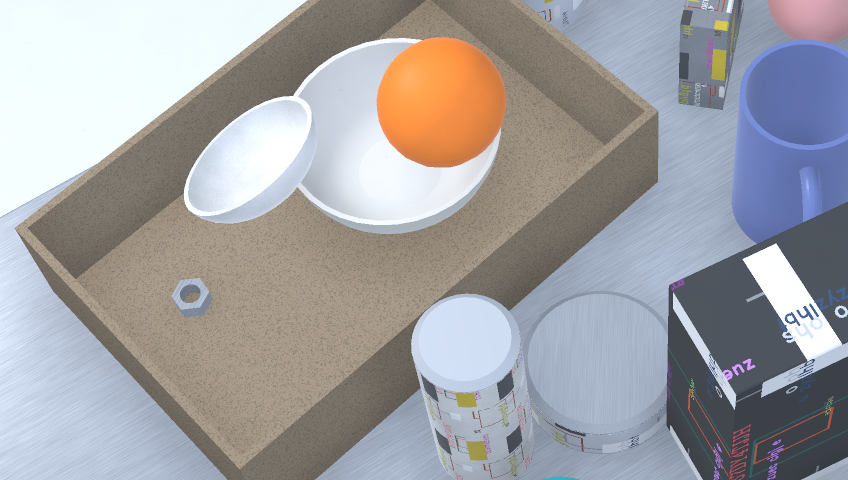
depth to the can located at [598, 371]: 972mm
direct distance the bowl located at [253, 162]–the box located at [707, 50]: 266mm
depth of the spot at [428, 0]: 1144mm
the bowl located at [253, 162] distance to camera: 1045mm
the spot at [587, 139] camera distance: 1082mm
